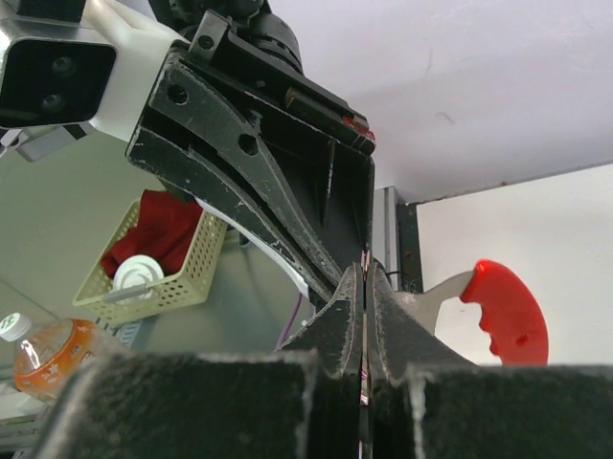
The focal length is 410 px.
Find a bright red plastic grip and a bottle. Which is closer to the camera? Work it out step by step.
Bright red plastic grip: pixel (513, 322), depth ≈ 17.2 cm
Bottle: pixel (56, 343), depth ≈ 50.7 cm
Depths: 17.2 < 50.7
Closer: bright red plastic grip
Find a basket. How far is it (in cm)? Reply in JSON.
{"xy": [181, 289], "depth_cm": 67.3}
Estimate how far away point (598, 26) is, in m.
0.570
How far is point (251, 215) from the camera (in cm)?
17.2
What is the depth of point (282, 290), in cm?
67.3
